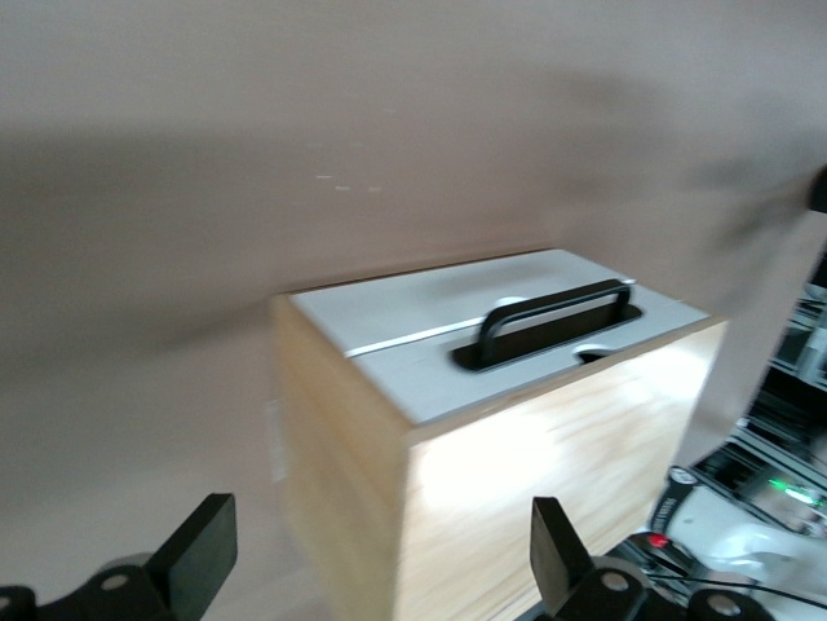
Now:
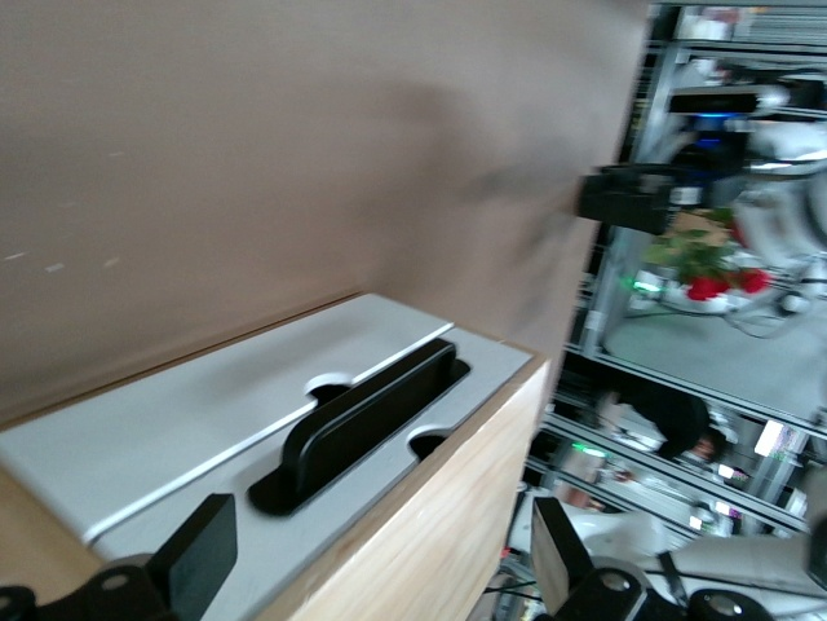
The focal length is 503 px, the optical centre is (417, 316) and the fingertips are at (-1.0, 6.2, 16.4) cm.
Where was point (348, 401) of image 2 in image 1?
[528, 304]
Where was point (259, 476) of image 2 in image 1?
[457, 346]
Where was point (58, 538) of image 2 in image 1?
[332, 352]
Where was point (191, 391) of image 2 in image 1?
[417, 291]
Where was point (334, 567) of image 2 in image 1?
[503, 407]
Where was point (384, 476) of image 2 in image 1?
[551, 368]
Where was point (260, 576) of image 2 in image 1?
[452, 399]
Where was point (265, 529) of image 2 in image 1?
[458, 375]
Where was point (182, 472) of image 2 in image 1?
[406, 334]
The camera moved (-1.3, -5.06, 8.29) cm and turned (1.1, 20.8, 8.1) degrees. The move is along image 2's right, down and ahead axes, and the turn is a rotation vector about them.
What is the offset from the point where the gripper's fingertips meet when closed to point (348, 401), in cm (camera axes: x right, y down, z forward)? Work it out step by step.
In image 1: (528, 304)
Lens distortion: small
Corrected for the turn = (528, 304) rotated by (-1.1, -20.8, -8.1) degrees = (342, 311)
Parallax in y = 311 − 401 = -90 px
Pixels from centre = 311 − 316 = -5 px
Depth = (focal length × move down − pixels from centre × move ahead) ÷ parallax = (503 × (-5.06) − (-5) × 8.29) ÷ (-90) = (-2545.18 − (-41.45)) ÷ (-90) = -2503.73 ÷ (-90) = 27.8 cm
Right of the camera = (x − centre x) × depth ÷ focal length = (348 − 417) × 27.8 ÷ 503 = -3.8 cm
Down from the camera = (y − centre y) × depth ÷ focal length = (401 − 316) × 27.8 ÷ 503 = 4.7 cm
From the fingertips = (right, down, depth) − fingertips = (-3.8, 4.7, 27.8) − (-1.0, 6.2, 16.4) = (-2.8, -1.5, 11.4) cm
If I closed now, would that point be between the fingertips? no
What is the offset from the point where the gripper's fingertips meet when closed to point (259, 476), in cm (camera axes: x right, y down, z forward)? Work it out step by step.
In image 1: (457, 346)
Lens distortion: small
Corrected for the turn = (457, 346) rotated by (-1.1, -20.8, -8.1) degrees = (276, 364)
Parallax in y = 364 − 476 = -112 px
Pixels from centre = 364 − 316 = 48 px
Depth = (focal length × move down − pixels from centre × move ahead) ÷ parallax = (503 × (-5.06) − 48 × 8.29) ÷ (-112) = (-2545.18 − 397.92) ÷ (-112) = -2943.1 ÷ (-112) = 26.3 cm
Right of the camera ≈ -8.4 cm
Down from the camera ≈ 8.5 cm
From the fingertips = (right, down, depth) − fingertips = (-8.4, 8.5, 26.3) − (-1.0, 6.2, 16.4) = (-7.4, 2.3, 9.9) cm
If I closed now, would that point be between the fingertips? no
